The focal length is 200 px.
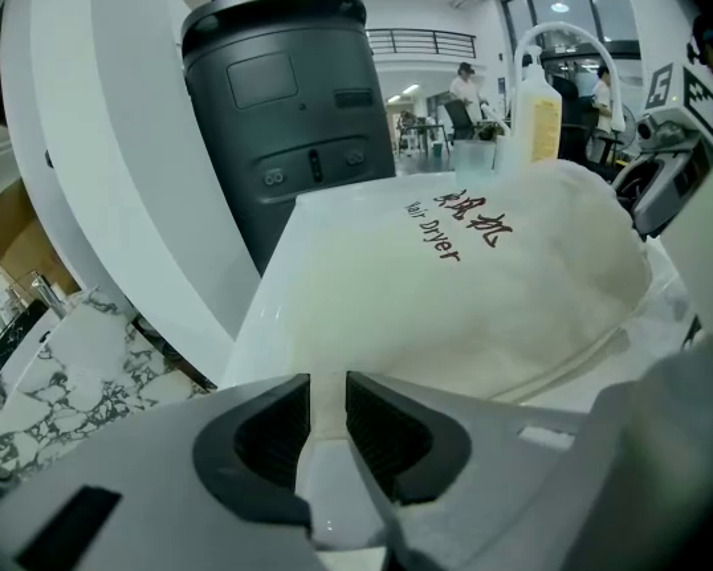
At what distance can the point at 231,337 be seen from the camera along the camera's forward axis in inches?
14.55

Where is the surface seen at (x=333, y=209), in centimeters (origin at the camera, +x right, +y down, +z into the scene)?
(-3.7, -12.7, 32.0)

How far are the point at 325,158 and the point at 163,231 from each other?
0.42 metres

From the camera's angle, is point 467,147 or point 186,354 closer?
point 467,147

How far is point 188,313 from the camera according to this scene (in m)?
0.31

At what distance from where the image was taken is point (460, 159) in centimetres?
31.2

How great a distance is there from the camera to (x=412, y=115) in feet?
12.31

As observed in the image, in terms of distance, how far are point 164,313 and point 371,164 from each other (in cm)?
64.6

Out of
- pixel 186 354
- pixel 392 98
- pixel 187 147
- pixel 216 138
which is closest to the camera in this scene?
pixel 187 147

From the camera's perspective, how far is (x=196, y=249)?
29.3 centimetres

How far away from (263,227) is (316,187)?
187 millimetres

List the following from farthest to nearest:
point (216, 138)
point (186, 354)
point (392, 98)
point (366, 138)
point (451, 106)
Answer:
point (392, 98) > point (451, 106) > point (366, 138) > point (186, 354) > point (216, 138)

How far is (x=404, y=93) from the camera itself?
365.6 centimetres

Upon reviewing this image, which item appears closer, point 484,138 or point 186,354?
point 186,354

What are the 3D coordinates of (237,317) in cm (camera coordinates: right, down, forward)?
(-26.8, 7.6, 40.7)

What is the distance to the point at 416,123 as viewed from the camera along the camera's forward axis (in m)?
3.85

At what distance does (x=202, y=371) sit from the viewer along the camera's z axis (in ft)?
1.49

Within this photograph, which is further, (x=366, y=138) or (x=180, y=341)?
(x=366, y=138)

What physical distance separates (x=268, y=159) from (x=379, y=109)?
35.0 cm

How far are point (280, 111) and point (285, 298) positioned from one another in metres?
0.48

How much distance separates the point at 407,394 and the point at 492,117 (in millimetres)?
3284

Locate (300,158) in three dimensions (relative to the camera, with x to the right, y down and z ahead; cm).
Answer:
(-13.8, -32.7, 44.2)

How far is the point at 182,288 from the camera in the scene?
273 millimetres
